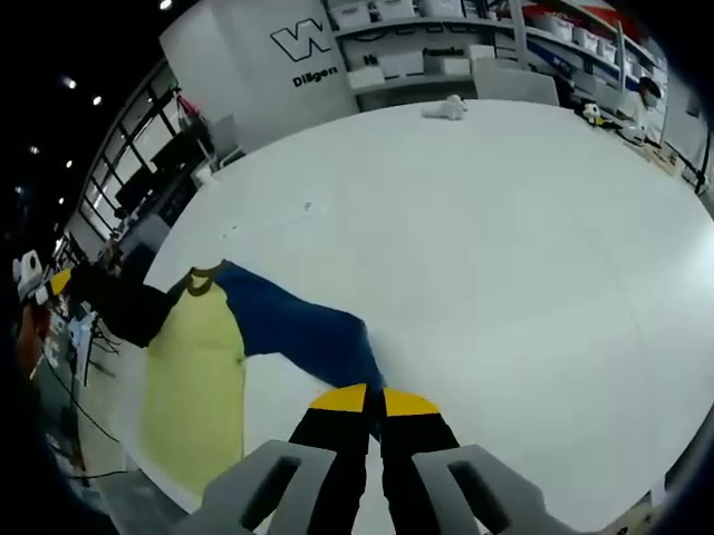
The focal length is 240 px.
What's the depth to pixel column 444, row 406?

19.7 cm.

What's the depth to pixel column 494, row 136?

45.1 cm.

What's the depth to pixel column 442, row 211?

34.0 cm.

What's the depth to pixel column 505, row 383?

19.0 cm.

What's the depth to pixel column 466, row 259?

28.3 cm.

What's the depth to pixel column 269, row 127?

199.9 cm.

